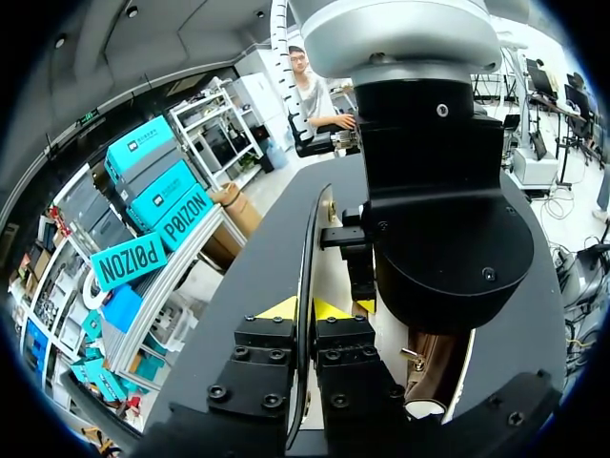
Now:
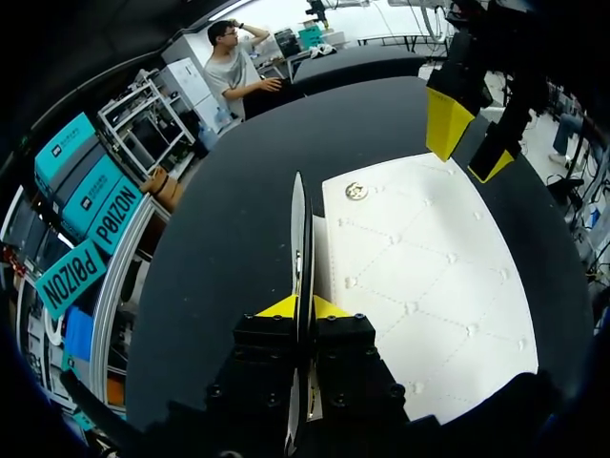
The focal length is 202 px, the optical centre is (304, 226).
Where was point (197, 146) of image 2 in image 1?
[264, 160]
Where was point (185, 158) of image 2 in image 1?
[251, 170]
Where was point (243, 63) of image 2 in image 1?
[319, 92]
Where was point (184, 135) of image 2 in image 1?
[252, 148]
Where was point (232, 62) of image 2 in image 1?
[309, 90]
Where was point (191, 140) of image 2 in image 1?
[258, 154]
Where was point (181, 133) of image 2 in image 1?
[250, 145]
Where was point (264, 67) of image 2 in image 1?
[335, 93]
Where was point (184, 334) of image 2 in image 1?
hidden
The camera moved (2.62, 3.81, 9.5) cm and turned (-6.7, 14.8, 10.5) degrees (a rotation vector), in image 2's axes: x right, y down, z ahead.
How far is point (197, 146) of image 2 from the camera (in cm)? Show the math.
Same point in image 1: (264, 160)
Lens distortion: too large to triangulate
Depth by eye ≈ 297.6 cm
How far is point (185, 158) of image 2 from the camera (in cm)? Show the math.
Same point in image 1: (251, 170)
Lens distortion: too large to triangulate
Depth by eye ≈ 302.2 cm
